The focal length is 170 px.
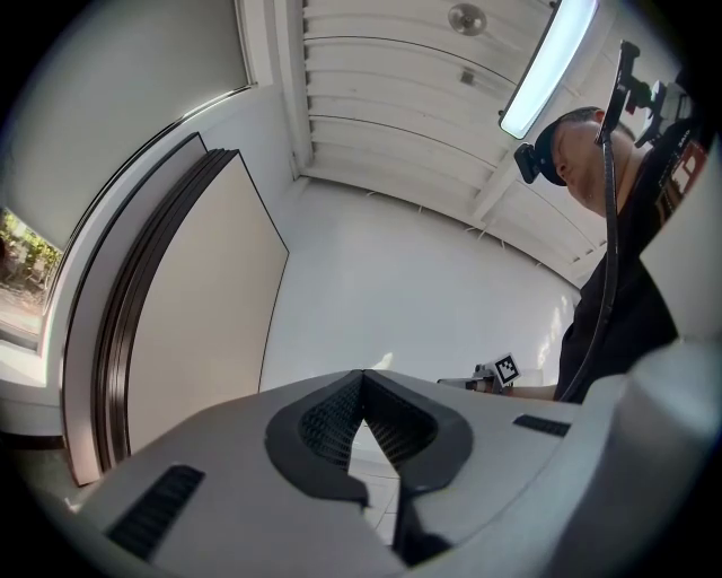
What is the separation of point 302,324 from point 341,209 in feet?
3.905

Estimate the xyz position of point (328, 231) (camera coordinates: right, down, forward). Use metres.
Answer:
(-0.302, -0.538, 1.529)

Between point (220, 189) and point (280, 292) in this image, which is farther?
point (280, 292)

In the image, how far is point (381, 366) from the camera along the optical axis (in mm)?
1155

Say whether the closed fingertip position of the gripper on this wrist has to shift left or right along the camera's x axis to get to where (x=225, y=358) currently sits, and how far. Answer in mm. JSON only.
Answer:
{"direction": "left", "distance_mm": 692}

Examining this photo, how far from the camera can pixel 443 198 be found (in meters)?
1.593

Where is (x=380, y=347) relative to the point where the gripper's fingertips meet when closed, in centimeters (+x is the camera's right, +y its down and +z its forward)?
(13.4, 36.7, 109.4)

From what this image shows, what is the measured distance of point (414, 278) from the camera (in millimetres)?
1434

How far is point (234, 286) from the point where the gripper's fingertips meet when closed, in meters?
0.912

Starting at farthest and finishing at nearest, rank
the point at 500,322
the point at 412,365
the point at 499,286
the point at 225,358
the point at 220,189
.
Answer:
the point at 499,286
the point at 500,322
the point at 412,365
the point at 225,358
the point at 220,189

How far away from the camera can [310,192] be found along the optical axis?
5.624 ft

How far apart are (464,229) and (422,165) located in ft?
2.783

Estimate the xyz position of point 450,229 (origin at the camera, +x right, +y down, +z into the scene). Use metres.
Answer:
(0.983, -0.660, 1.698)

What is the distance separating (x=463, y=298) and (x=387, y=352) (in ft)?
2.777

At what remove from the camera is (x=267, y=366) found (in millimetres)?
1075

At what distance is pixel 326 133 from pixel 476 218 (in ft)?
5.826

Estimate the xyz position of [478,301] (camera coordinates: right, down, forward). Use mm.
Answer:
(1095, 115, 1407)

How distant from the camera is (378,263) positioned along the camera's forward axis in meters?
1.453

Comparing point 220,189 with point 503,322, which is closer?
point 220,189

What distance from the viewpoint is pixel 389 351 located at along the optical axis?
1197 millimetres

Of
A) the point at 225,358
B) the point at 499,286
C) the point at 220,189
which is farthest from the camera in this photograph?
the point at 499,286

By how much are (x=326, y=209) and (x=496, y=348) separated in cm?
211.3

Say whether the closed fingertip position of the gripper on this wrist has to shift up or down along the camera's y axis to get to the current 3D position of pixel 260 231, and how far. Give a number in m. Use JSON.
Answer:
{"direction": "up", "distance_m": 0.402}

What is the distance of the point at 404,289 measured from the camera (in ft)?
4.551

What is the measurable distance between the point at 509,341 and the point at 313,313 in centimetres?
179.9

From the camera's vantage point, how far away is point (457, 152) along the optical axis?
1176 millimetres

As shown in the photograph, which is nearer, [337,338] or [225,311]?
[225,311]
